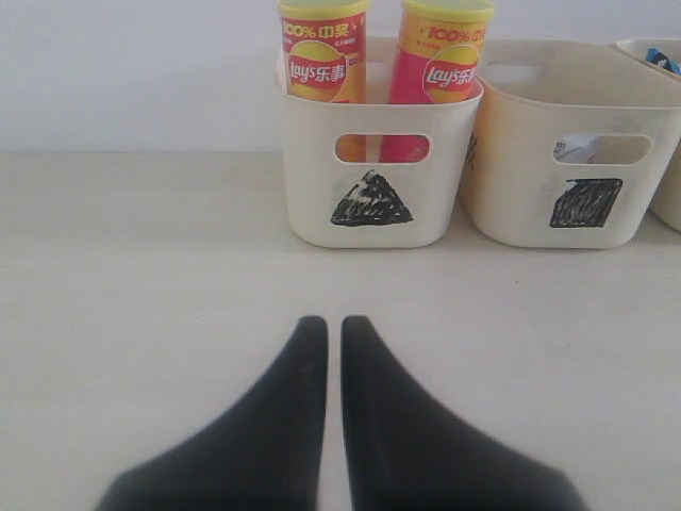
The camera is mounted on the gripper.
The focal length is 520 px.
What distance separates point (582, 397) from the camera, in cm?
roughly 34.1 cm
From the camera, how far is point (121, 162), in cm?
roughly 62.2 cm
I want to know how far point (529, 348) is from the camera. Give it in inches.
roughly 14.8 in
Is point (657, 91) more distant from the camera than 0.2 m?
yes
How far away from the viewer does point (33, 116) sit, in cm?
roughly 61.8 cm
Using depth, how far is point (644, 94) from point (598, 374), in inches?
roughly 11.7 in
